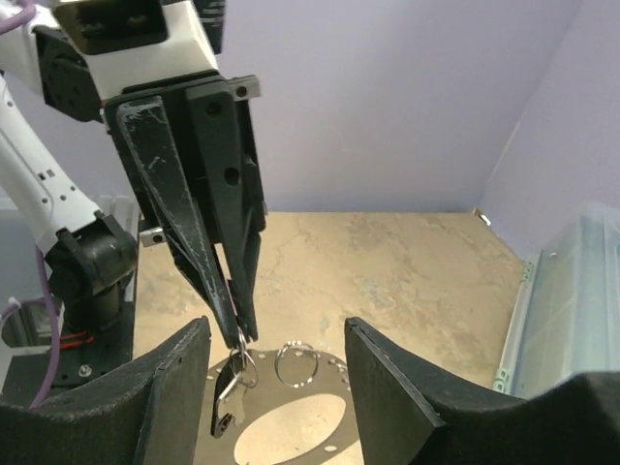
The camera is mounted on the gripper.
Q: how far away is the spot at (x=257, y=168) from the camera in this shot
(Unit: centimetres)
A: ~23.6cm
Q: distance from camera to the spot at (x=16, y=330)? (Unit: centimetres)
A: ~48.2cm
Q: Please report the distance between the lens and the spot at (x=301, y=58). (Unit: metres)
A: ~0.688m
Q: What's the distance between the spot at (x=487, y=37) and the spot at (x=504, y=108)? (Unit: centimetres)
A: ~16.0cm
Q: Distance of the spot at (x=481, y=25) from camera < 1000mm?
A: Yes
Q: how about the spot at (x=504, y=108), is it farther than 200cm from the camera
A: No
